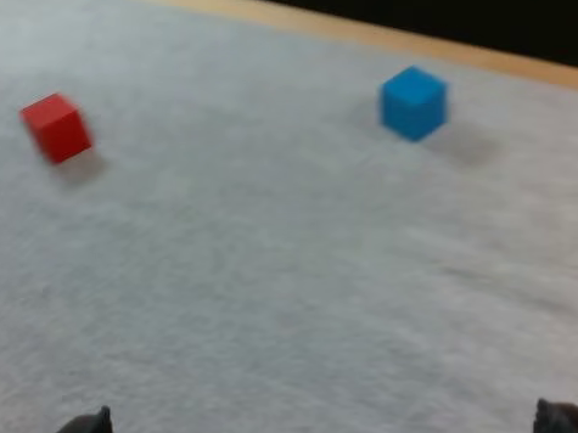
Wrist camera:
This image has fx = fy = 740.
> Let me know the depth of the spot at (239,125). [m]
Looks like 0.664 metres.
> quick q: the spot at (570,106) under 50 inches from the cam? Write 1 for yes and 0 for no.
1
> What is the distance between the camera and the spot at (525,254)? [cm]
It's 53.2 centimetres away.
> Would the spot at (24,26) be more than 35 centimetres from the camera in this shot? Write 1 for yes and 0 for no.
1
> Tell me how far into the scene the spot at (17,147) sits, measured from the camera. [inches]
26.7 inches, roughly.
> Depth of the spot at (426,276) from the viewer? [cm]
Depth: 52.8 centimetres.
